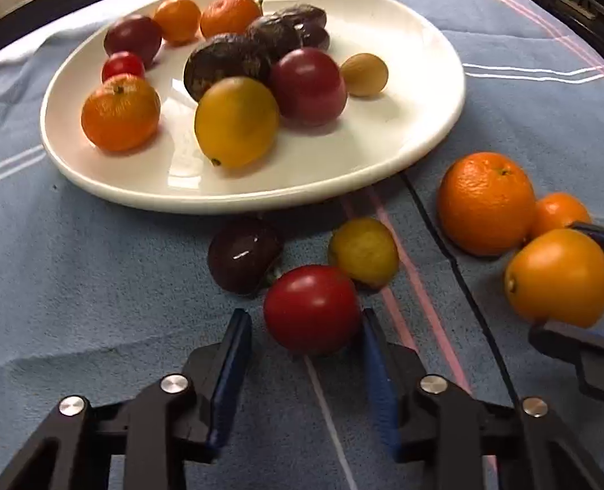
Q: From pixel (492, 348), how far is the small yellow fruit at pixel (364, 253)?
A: Somewhere around 6.8 cm.
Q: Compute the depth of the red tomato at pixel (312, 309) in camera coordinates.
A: It's 10.4 cm away.
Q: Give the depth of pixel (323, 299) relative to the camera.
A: Roughly 10.4 cm.
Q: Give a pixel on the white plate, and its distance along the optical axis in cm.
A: (420, 146), 12.7 cm
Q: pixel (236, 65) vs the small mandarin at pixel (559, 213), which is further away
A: Probably pixel (236, 65).
